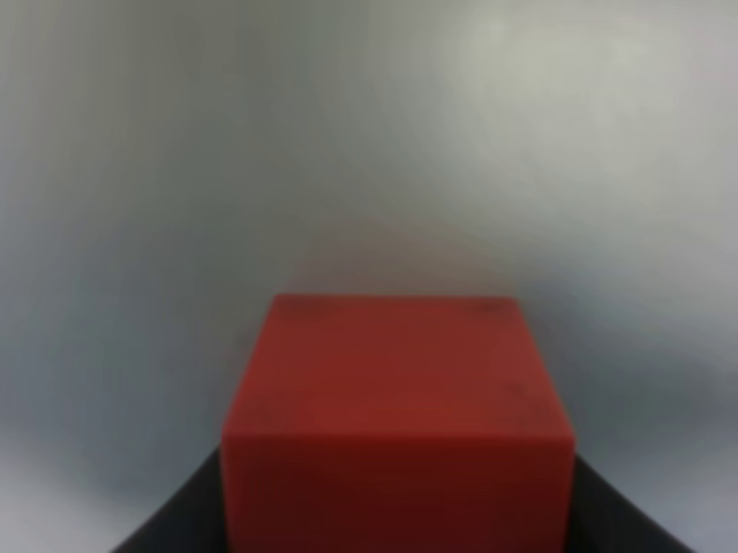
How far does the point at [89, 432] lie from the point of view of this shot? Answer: 12.8 cm.
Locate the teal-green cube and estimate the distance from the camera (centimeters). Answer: No teal-green cube visible.
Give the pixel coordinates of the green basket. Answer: Not found.
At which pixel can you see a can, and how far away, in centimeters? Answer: Not in view.
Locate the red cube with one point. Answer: [397, 427]
